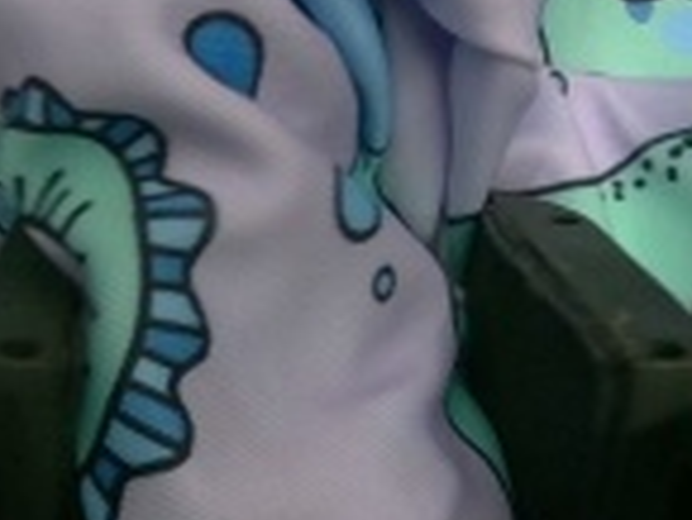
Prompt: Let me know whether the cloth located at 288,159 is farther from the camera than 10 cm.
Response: no

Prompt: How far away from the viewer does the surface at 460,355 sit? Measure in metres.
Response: Approximately 0.095 m.

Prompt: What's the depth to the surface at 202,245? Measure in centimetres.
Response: 7.7 cm or so.

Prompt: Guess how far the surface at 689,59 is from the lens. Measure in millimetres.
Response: Close to 103 mm.

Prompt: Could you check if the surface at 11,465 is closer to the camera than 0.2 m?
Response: yes

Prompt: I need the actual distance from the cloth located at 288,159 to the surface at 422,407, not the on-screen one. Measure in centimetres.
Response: approx 2.3 cm

